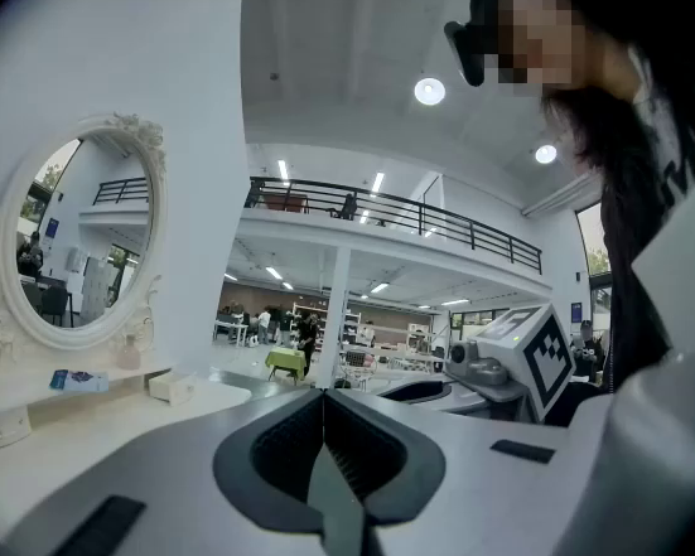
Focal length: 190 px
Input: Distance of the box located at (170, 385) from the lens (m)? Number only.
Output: 0.37
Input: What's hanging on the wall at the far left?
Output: It's an oval mirror in an ornate white frame.
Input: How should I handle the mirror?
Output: Hold it by its sturdy frame with gentle, even pressure, avoiding the glass and the delicate ornaments.
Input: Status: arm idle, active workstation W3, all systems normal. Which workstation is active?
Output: W3
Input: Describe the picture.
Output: A gripper's view of a bright, high-ceilinged workspace with a white vanity and oval mirror on the left, a balcony behind, and a person close by on the right.
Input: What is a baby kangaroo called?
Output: A joey
